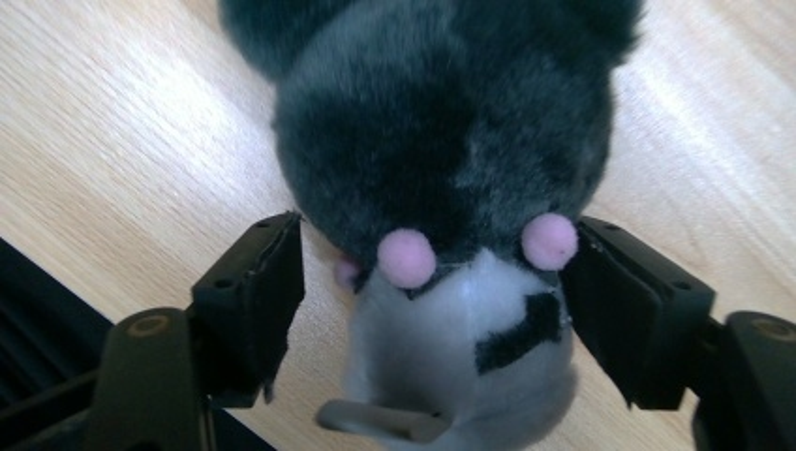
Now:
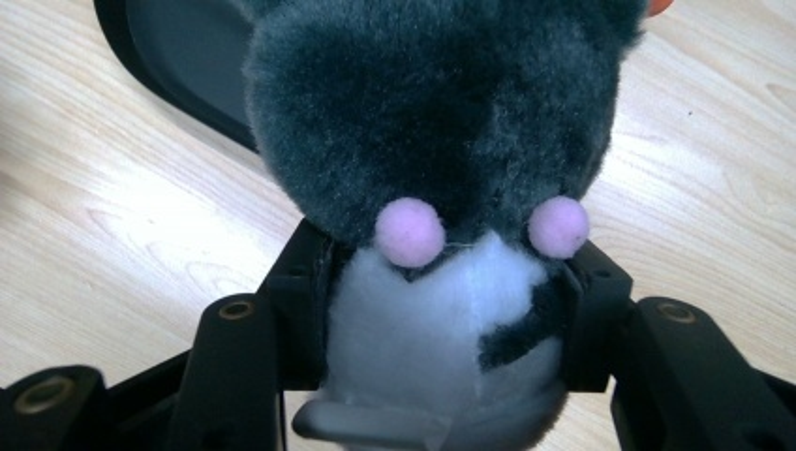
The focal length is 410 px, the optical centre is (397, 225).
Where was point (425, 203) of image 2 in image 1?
moved
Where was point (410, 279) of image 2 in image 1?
moved
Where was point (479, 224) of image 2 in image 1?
moved
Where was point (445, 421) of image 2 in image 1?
moved
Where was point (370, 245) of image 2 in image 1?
moved
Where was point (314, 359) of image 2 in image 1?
moved
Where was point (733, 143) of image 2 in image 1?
out of view
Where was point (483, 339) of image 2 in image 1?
moved
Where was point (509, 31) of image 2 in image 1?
moved
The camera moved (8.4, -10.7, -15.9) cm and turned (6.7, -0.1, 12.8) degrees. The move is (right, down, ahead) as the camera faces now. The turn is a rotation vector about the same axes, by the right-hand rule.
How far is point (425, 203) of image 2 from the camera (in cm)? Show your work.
Same point in image 1: it moved, so can't triangulate
Estimated depth ≈ 7.3 cm
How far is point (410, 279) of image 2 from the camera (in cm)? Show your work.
Same point in image 1: it moved, so can't triangulate
Estimated depth ≈ 7.6 cm
